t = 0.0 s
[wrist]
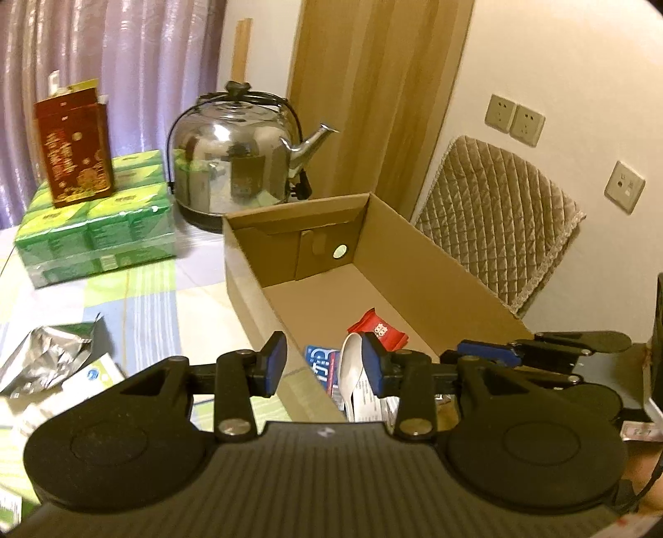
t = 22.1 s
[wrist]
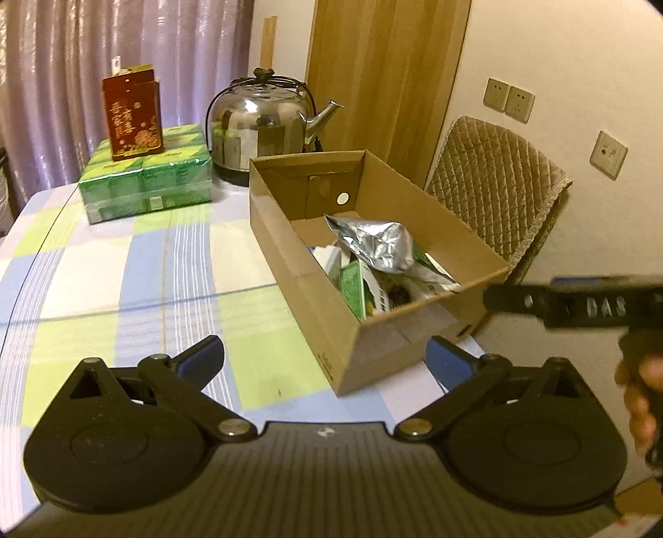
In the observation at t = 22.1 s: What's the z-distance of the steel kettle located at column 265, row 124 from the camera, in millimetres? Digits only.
581

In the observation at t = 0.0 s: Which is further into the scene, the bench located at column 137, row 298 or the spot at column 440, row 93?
spot at column 440, row 93

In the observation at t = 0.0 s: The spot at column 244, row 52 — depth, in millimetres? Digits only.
750

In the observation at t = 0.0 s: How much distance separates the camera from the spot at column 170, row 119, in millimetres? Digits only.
1158

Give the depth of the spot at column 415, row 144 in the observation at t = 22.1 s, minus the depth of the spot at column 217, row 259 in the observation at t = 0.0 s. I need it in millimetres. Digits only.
481

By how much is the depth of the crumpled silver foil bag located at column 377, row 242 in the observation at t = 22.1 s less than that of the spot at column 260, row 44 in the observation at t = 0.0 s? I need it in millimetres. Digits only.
288

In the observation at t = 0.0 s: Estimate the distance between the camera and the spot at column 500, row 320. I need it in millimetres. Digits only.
288

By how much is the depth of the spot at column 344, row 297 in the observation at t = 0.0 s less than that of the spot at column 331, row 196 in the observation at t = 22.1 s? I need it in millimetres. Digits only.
112

